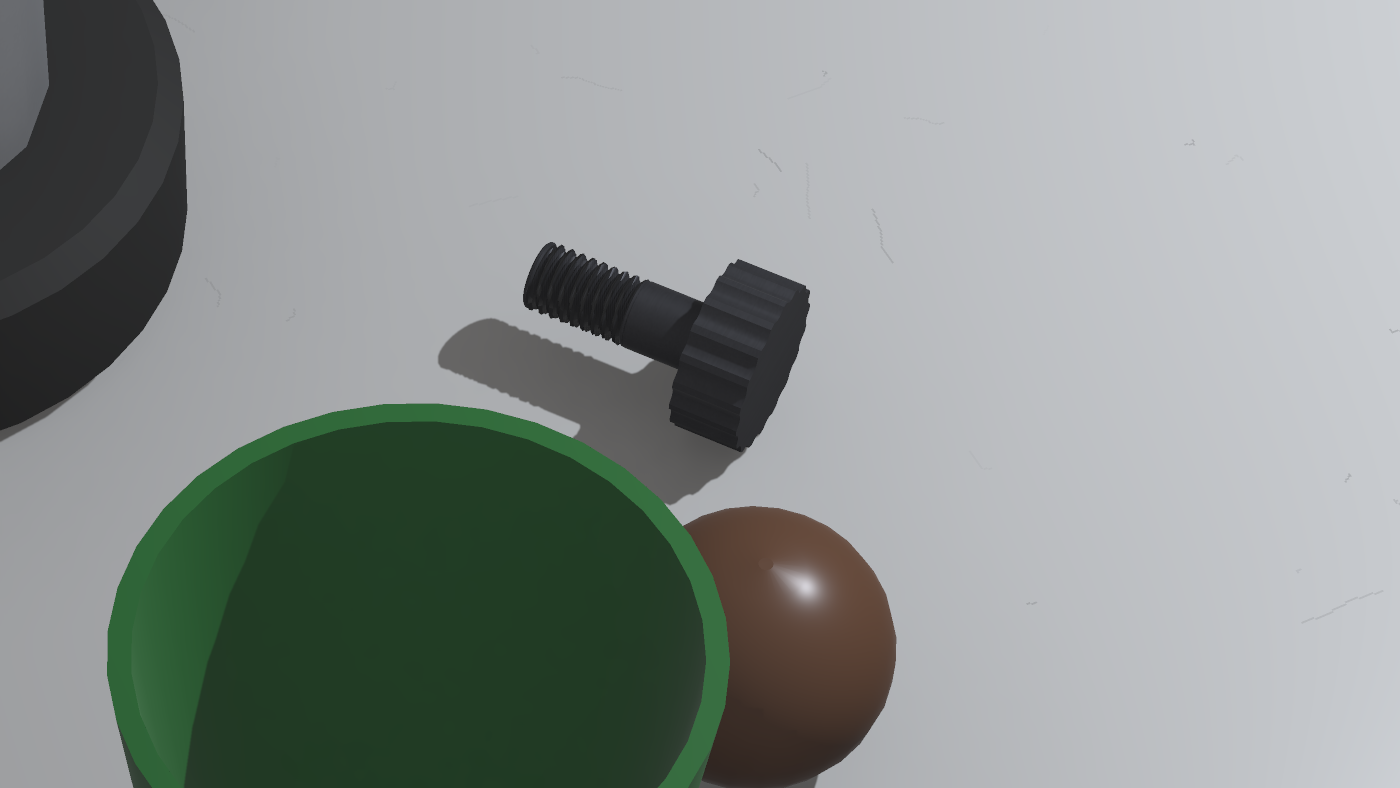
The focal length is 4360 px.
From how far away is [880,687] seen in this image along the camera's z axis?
64.9 centimetres

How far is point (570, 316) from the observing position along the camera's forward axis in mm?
705

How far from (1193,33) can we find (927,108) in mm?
53

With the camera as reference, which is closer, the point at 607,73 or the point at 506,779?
the point at 506,779

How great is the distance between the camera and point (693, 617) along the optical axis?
552mm

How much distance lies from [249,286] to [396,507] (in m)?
0.154

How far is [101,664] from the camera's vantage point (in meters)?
0.674

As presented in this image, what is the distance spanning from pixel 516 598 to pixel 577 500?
0.025m

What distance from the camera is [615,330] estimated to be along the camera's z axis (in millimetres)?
704

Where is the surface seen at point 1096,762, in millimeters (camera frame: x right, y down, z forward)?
(61, 57, 675)

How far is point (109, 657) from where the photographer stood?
0.539 m

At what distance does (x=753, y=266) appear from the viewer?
70.1 cm

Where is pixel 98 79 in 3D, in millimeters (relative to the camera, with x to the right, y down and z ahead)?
(-97, -51, 702)

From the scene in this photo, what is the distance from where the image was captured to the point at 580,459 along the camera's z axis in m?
0.563

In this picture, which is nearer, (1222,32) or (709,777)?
(709,777)

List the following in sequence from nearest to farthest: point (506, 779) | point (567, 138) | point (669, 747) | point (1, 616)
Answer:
point (669, 747) → point (506, 779) → point (1, 616) → point (567, 138)

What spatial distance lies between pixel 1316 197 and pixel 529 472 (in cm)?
22.8
